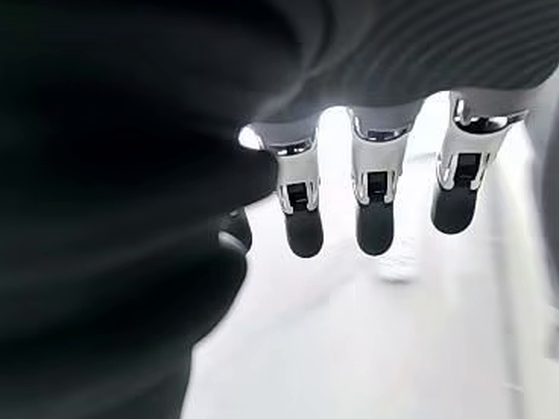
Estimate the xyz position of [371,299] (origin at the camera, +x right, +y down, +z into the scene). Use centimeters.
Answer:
(16.4, 16.1, 83.0)

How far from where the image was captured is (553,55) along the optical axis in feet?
0.29

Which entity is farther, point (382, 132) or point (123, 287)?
point (382, 132)

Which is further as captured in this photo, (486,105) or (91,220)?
(486,105)

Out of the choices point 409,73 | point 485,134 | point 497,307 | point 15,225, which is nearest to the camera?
point 15,225

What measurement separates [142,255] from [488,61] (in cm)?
6.9

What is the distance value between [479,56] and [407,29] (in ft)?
0.05

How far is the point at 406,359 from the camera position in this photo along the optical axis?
2.583 ft

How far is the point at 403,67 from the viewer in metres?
0.09

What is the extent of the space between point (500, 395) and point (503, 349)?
0.07 meters

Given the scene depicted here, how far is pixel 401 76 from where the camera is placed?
0.09 metres

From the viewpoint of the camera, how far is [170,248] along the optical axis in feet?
0.22

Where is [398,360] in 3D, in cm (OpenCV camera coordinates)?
(20.3, 25.7, 79.0)

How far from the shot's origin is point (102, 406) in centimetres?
6.5

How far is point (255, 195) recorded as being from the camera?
0.264 feet

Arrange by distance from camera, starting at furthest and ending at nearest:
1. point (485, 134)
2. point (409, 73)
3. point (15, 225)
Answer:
point (485, 134), point (409, 73), point (15, 225)

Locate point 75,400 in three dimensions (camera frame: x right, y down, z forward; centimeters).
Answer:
(-2.6, 2.5, 6.2)

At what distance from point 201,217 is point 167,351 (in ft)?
0.07

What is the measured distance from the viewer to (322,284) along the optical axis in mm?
864

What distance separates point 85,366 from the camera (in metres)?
0.06
